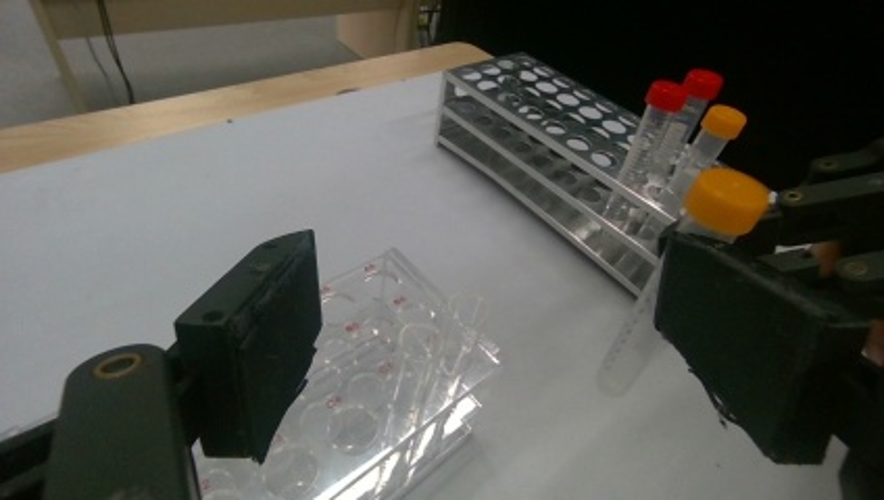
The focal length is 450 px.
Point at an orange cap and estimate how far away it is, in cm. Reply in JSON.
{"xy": [726, 201], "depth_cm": 13.0}
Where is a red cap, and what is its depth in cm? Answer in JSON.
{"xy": [703, 82], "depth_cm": 27.8}
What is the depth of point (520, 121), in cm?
33.8
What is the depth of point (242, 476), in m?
0.146
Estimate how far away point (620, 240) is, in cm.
30.8
